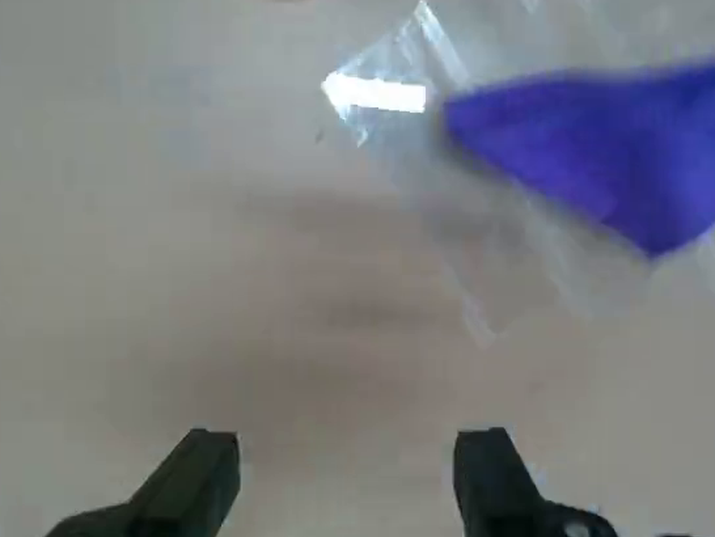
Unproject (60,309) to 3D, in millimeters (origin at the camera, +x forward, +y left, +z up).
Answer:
(511, 293, -41)

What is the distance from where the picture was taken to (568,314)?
50.7 cm

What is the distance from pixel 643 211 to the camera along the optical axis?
35.9 cm

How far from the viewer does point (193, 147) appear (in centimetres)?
47.1

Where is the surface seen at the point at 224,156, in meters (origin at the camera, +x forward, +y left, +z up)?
(0.472, 0.121, 0.102)

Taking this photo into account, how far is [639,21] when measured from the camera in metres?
0.438

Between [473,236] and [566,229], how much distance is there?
0.092 m

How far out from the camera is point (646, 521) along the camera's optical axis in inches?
22.50

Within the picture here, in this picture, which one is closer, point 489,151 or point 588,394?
point 489,151

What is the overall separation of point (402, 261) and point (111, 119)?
0.294 metres

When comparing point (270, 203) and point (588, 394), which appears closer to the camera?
point (270, 203)

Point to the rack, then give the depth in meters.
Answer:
(392,92), 0.456 meters

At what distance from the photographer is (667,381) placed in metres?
0.525

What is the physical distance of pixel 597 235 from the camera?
0.486 metres

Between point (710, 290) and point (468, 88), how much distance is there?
324mm

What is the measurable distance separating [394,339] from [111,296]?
283 millimetres

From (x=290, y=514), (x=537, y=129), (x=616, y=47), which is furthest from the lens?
(x=290, y=514)

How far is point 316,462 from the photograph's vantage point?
55.4cm

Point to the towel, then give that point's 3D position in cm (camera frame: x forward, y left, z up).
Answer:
(614, 144), at (33.9, -17.6, 8.5)
